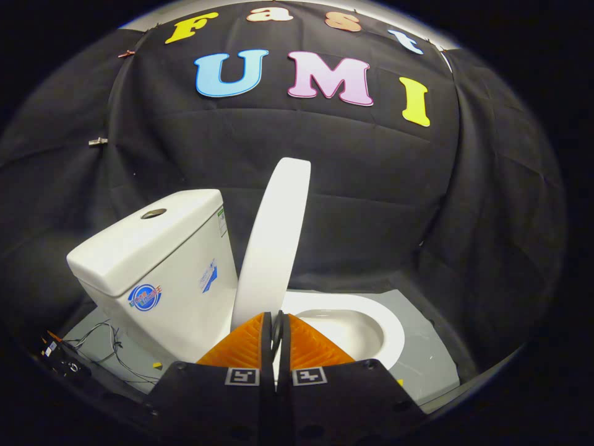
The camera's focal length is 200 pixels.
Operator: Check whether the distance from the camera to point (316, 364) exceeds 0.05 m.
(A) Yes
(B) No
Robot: A
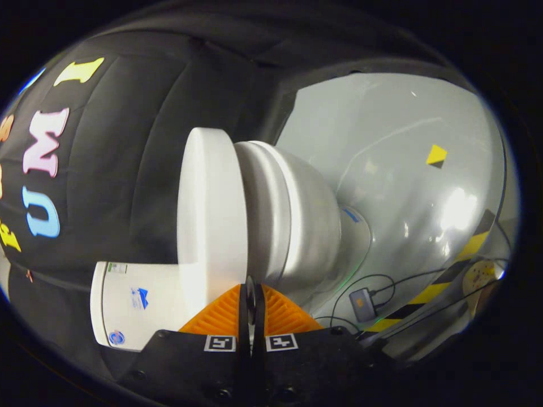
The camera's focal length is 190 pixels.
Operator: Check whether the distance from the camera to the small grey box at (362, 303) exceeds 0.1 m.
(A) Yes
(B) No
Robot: A
